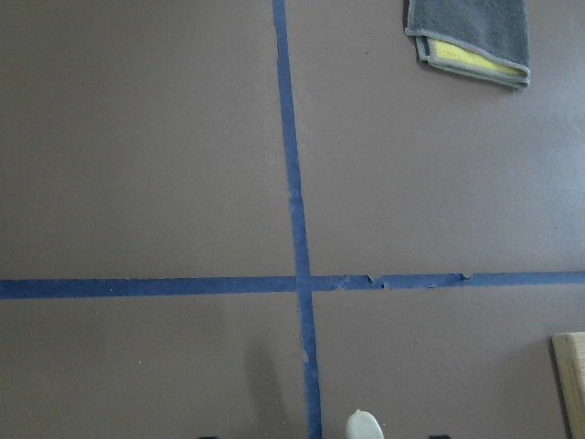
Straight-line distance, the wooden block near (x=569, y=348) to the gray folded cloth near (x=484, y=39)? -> Roughly 10.5 in
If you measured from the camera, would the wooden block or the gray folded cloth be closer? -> The wooden block
